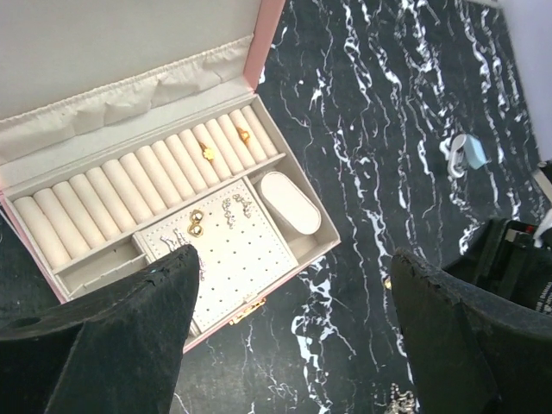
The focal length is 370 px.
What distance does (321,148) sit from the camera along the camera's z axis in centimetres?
47.9

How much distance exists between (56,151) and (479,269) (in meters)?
0.34

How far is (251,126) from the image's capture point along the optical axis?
0.37m

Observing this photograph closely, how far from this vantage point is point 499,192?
59.1 centimetres

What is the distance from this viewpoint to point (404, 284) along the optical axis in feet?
0.41

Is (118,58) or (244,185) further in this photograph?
(244,185)

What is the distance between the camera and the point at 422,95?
1.866 feet

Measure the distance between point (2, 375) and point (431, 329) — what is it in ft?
0.31

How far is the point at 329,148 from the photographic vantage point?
1.586ft

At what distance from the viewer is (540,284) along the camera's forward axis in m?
0.26

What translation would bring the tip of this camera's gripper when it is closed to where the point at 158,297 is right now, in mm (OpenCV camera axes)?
(-40, 7, -42)

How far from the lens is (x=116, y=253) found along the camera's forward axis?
11.99 inches

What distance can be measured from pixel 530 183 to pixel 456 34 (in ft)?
0.95

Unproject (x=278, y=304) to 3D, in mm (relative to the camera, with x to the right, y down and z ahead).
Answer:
(3, 109, 416)

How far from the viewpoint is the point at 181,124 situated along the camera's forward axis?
0.34 metres

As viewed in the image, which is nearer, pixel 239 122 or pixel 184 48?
pixel 184 48

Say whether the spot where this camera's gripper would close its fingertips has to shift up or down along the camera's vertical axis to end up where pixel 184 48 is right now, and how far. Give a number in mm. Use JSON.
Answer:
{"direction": "up", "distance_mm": 139}

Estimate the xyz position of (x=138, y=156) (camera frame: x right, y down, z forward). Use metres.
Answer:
(-0.117, -0.043, 0.327)

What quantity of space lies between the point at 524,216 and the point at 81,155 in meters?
0.65

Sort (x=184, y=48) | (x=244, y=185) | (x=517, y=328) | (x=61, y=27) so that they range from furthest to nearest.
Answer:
(x=244, y=185) → (x=184, y=48) → (x=61, y=27) → (x=517, y=328)

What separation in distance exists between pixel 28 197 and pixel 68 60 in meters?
0.11

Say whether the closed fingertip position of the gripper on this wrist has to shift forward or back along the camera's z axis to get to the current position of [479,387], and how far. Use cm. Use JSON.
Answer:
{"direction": "back", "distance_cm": 7.7}

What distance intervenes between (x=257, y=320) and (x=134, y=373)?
1.054 feet

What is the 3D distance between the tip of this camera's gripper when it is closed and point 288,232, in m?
0.21

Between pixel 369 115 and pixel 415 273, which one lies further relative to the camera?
pixel 369 115

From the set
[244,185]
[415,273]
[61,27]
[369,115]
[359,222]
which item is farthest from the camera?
[369,115]

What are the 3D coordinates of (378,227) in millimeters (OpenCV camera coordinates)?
(136, 27, 487)
